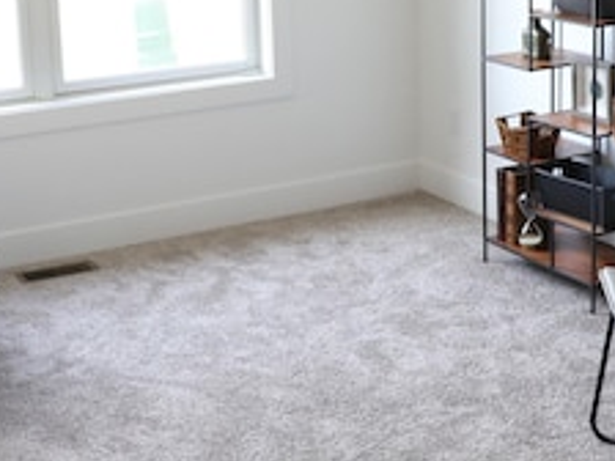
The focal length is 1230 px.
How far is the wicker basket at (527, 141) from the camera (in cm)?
434.0
